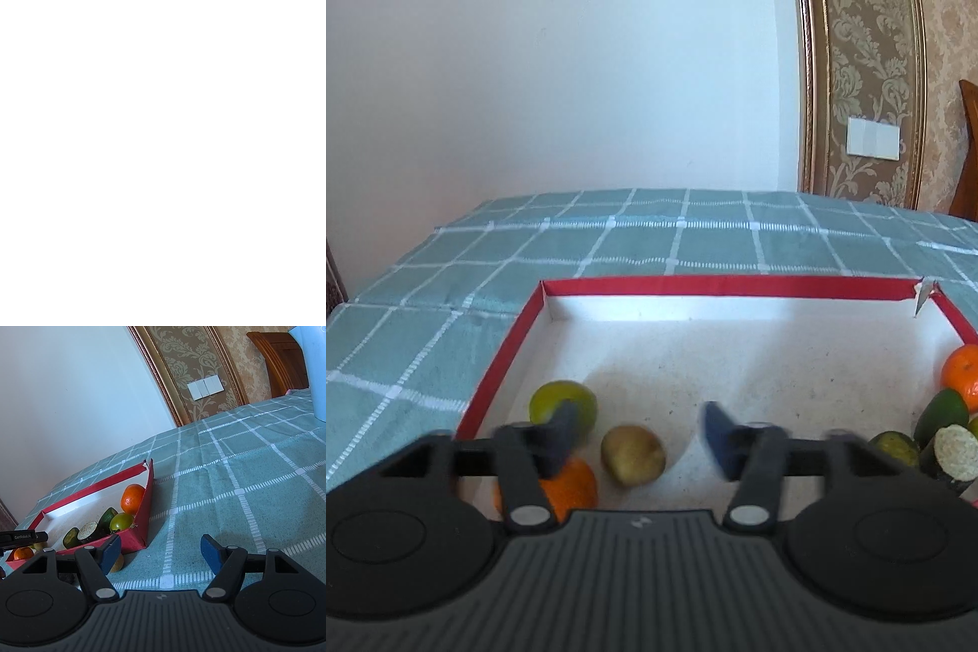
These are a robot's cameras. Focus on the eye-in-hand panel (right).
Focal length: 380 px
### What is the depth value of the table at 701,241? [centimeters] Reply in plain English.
The range from the camera to the table at 701,241 is 41.2 centimeters.

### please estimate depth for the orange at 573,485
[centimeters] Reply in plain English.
The distance from the camera to the orange at 573,485 is 13.5 centimeters.

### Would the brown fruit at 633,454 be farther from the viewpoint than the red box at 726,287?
no

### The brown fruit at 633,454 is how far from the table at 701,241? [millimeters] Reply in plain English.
Straight-line distance, the table at 701,241 to the brown fruit at 633,454: 303 millimeters.

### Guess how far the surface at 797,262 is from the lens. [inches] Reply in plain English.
The surface at 797,262 has a depth from the camera of 14.4 inches.

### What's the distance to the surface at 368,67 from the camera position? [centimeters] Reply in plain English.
In camera coordinates, the surface at 368,67 has a depth of 51.3 centimeters.

